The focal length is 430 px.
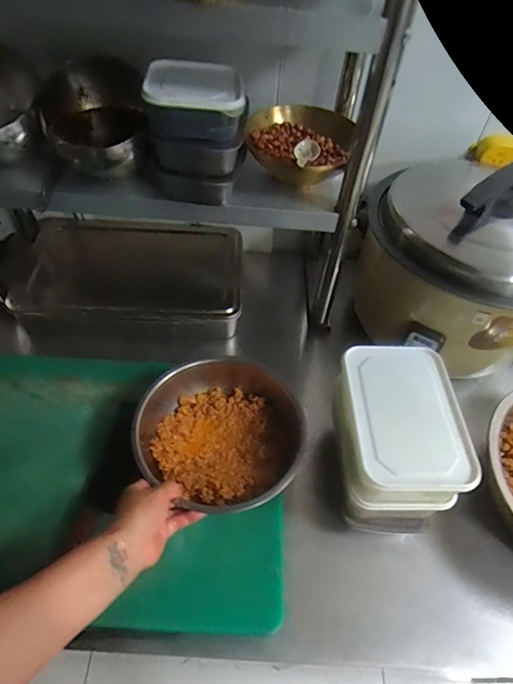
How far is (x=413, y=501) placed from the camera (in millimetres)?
571

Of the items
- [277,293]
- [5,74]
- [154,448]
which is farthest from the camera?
[277,293]

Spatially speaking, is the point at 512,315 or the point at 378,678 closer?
the point at 512,315

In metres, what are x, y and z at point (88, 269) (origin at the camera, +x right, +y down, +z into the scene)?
(-0.390, -0.168, 1.009)

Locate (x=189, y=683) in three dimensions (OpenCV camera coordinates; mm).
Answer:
(-193, 982, 1251)

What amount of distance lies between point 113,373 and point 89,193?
30.4 centimetres

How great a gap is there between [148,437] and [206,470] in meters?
0.104

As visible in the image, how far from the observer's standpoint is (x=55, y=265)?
1.018m

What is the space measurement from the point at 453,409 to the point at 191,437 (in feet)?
1.280

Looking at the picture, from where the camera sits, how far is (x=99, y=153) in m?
0.658

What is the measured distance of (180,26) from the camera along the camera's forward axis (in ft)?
1.859

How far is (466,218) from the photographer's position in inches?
27.18

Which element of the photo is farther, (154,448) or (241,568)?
(154,448)

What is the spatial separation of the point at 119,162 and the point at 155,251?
0.331 m

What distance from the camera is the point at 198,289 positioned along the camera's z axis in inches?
37.36

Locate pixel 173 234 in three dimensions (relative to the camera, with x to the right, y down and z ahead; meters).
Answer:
(-0.189, -0.246, 0.992)

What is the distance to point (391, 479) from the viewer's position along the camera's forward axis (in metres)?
0.521

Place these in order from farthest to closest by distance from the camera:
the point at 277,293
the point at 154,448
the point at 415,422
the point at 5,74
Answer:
the point at 277,293
the point at 5,74
the point at 154,448
the point at 415,422

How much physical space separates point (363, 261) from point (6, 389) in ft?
2.310

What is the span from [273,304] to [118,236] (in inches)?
16.46

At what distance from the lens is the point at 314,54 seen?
751 millimetres

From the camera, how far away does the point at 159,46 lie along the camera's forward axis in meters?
0.596

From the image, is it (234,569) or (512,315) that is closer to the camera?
(234,569)
